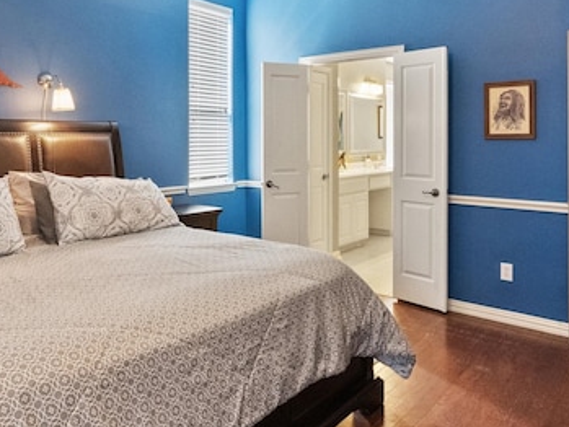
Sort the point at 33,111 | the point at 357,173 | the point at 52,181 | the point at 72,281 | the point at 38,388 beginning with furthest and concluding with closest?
the point at 357,173 > the point at 33,111 > the point at 52,181 > the point at 72,281 > the point at 38,388

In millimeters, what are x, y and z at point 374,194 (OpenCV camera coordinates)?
(1237, -279, 7366)

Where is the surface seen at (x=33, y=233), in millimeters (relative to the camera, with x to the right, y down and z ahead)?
(-1403, 108, 2907)

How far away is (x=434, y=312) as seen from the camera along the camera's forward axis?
4188 millimetres

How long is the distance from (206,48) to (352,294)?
3.28 metres

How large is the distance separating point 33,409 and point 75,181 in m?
1.94

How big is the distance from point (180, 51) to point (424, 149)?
7.34 feet

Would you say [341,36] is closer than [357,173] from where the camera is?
Yes

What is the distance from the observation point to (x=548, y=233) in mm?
3723

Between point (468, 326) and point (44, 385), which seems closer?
point (44, 385)

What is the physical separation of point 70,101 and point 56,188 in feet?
3.05

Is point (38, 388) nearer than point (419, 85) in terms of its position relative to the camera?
Yes

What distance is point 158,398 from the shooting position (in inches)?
60.6

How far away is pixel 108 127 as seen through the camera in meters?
3.84

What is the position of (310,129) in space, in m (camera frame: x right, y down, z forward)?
(0.25, -0.83, 5.11)

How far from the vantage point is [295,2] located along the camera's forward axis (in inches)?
189

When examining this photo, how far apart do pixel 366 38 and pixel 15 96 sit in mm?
2793

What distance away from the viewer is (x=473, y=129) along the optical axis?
3.97m

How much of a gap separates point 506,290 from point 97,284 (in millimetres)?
3041

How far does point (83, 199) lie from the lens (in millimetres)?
2910

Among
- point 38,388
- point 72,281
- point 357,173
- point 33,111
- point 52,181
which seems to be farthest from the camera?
point 357,173

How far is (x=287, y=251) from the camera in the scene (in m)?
2.53

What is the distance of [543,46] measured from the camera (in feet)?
11.8
